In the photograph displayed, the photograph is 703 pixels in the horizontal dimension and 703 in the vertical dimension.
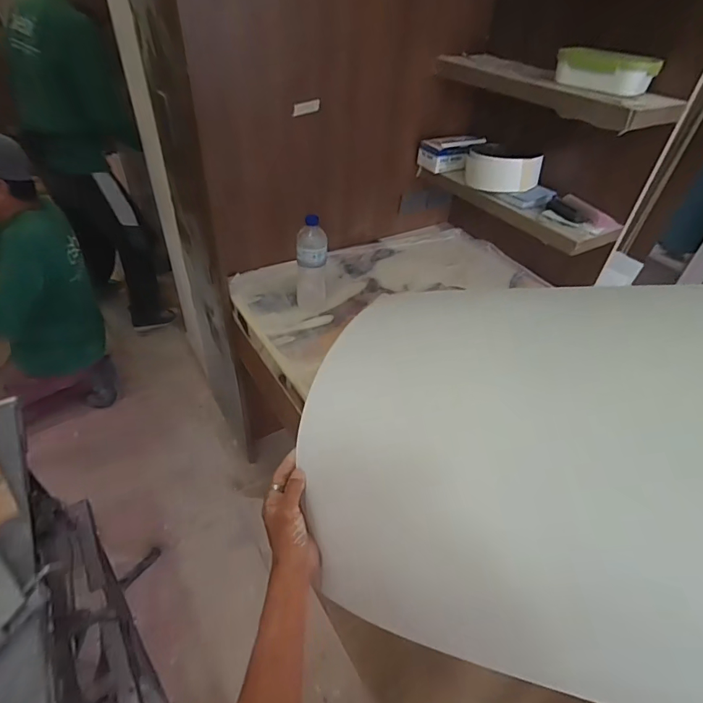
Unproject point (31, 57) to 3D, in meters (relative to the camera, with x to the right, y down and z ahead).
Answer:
(-1.202, -1.107, 1.628)

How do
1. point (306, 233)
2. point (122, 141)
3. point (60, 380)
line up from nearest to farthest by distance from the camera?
point (306, 233) < point (60, 380) < point (122, 141)

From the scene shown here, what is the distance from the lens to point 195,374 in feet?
6.935

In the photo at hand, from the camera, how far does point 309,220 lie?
104.0cm

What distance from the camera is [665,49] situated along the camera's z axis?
90.6cm

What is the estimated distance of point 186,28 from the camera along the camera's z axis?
2.656 ft

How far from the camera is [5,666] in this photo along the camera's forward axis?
507mm

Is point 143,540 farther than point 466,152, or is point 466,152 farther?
point 143,540

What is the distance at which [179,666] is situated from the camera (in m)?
1.211

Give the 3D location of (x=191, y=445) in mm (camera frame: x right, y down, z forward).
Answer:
(-660, 389, 1788)

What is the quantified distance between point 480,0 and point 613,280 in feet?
2.870

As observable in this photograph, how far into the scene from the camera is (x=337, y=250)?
4.712 feet

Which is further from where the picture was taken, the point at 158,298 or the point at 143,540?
the point at 158,298

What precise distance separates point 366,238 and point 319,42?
1.932ft

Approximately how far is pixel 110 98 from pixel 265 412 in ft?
5.287

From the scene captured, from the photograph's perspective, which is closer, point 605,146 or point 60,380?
point 605,146

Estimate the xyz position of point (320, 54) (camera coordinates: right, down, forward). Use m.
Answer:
(-0.076, -0.741, 1.079)

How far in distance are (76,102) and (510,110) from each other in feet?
5.728

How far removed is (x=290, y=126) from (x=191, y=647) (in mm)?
1480

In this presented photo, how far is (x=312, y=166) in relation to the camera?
124.1cm

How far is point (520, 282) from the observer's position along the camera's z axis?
1347mm

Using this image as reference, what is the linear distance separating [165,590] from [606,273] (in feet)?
5.544

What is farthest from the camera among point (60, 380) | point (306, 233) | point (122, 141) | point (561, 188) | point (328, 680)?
point (122, 141)
